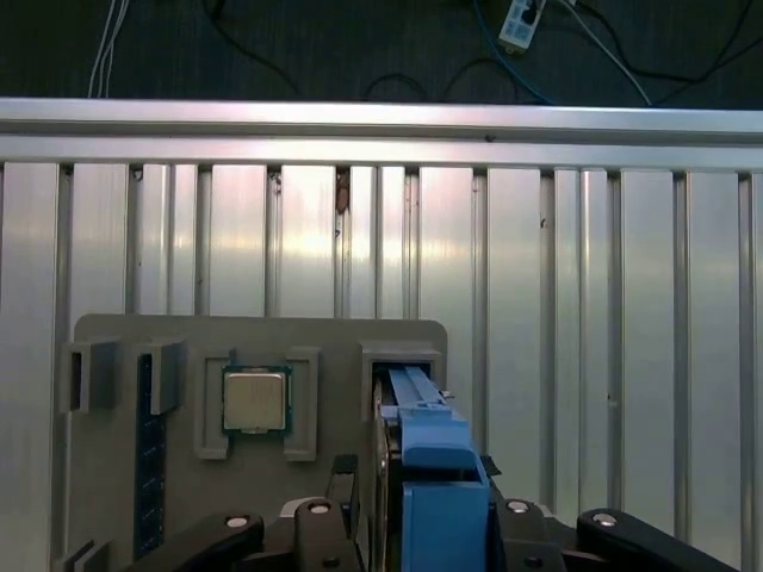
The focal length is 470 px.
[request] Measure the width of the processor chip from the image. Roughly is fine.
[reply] That'd be about 33 millimeters.
